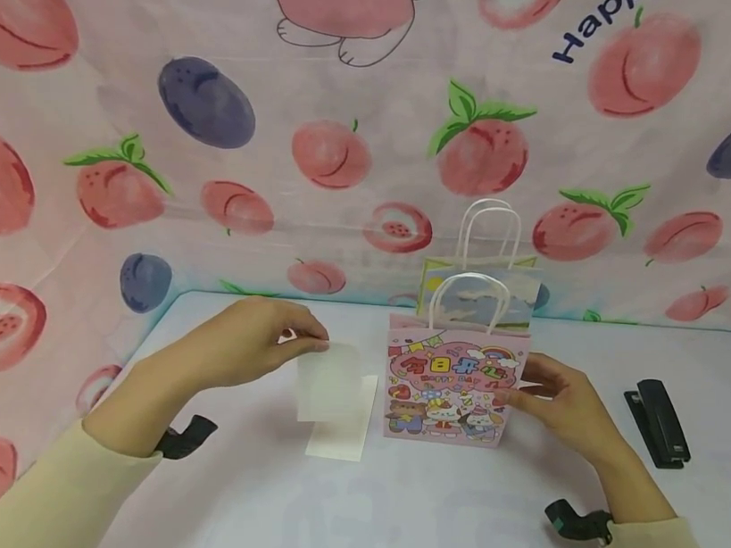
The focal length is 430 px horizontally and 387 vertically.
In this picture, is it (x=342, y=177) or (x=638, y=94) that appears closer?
(x=638, y=94)

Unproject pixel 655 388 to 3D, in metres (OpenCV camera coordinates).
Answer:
(0.389, 0.171, 0.532)

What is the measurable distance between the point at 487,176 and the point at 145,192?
46.0 centimetres

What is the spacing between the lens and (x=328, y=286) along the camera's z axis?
728mm

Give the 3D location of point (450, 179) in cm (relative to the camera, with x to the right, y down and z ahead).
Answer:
(10.7, -13.0, 53.1)

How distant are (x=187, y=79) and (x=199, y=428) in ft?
1.294

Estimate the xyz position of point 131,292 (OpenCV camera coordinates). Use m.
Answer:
(-0.347, 0.031, 0.683)

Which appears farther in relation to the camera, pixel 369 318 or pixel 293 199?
pixel 369 318

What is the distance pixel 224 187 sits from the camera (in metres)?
0.591

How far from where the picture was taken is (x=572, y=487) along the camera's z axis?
47.4 cm

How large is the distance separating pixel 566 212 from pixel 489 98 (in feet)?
0.636

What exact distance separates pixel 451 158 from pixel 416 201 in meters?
0.081

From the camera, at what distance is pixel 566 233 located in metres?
0.553

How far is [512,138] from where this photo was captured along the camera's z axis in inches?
18.75

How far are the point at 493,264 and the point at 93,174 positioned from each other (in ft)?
1.700

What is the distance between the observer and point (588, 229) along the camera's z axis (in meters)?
0.540

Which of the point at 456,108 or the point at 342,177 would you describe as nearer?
the point at 456,108

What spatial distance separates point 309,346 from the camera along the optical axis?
0.422 m

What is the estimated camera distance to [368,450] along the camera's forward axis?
53.2 centimetres

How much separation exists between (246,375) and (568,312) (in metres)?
0.546

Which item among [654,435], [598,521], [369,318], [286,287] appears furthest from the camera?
[286,287]

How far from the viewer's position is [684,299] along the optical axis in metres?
0.634

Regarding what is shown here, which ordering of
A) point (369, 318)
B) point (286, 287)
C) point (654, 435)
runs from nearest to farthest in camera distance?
1. point (654, 435)
2. point (369, 318)
3. point (286, 287)
